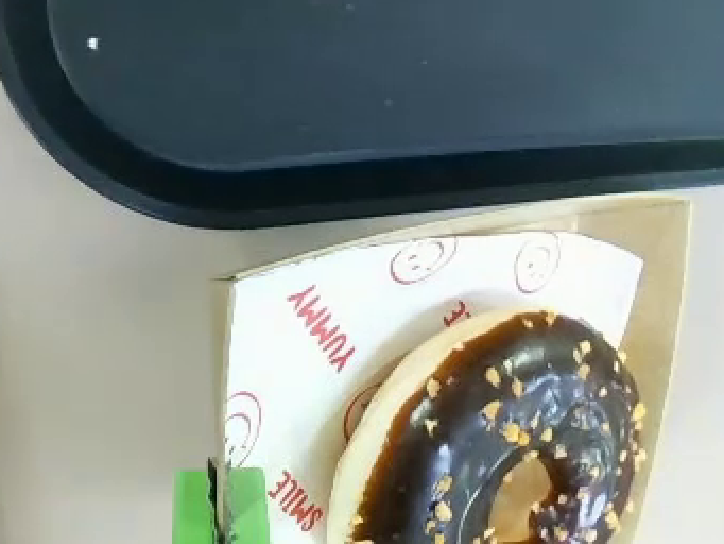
Please report the distance between the lens and point column 710, row 353. Round it.
Answer:
38 cm
Is it point column 423, row 120 or point column 73, row 281 that's farther from the camera?
Answer:
point column 73, row 281
distance from point column 487, row 338 to point column 77, row 392? Round it.
Answer:
21 cm
